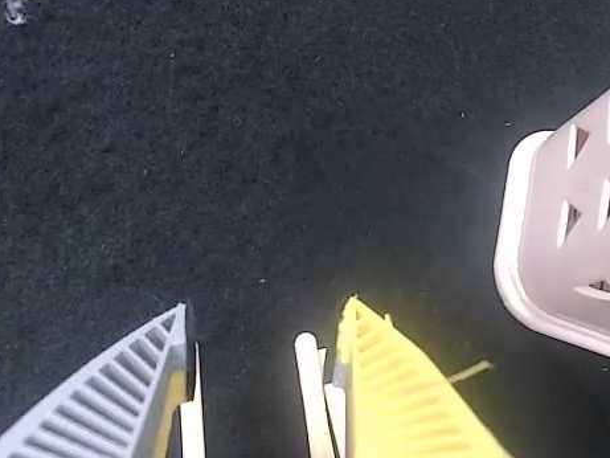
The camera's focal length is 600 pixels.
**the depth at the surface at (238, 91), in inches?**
7.6

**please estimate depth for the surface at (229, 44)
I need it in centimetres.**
19.8

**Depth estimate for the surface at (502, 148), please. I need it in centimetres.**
21.7

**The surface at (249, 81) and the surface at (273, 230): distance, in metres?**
0.051

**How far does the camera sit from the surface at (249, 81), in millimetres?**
196

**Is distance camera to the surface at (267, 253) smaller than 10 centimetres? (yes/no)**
No

